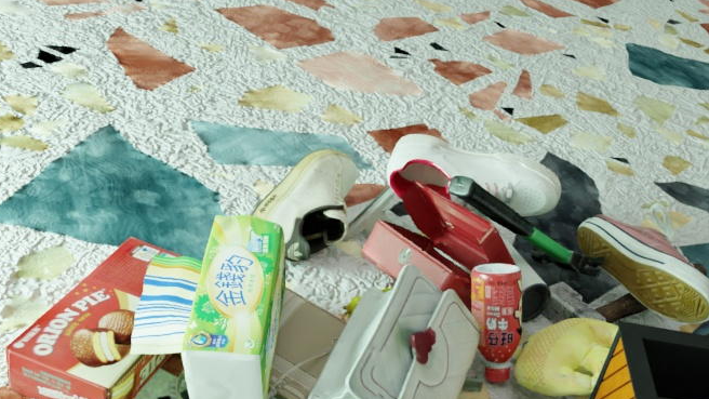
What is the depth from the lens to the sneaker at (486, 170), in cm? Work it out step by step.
Edge pixels: (386, 165), (560, 188)
Real span across the line of sight ≈ 23.6 cm
Span in pixels = √((560 − 386)² + (188 − 165)²) = 176 px
Focal length ≈ 990 px
Distance from the camera = focal length × real span / span in pixels = 990 × 23.6 / 176 = 132.8 cm
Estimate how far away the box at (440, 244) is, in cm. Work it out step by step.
Edge pixels: (407, 191), (513, 262)
Real span across the line of sight ≈ 16.2 cm
Span in pixels = √((513 − 407)² + (262 − 191)²) = 128 px
Distance from the camera = focal length × real span / span in pixels = 990 × 16.2 / 128 = 125.3 cm
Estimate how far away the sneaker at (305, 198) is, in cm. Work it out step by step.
Edge pixels: (267, 220), (348, 155)
Real span across the line of sight ≈ 13.9 cm
Span in pixels = √((348 − 267)² + (220 − 155)²) = 104 px
Distance from the camera = focal length × real span / span in pixels = 990 × 13.9 / 104 = 132.3 cm
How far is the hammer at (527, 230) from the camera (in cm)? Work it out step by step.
Edge pixels: (450, 182), (598, 273)
Real span across the line of sight ≈ 22.4 cm
Span in pixels = √((598 − 450)² + (273 − 182)²) = 174 px
Distance from the camera = focal length × real span / span in pixels = 990 × 22.4 / 174 = 127.4 cm
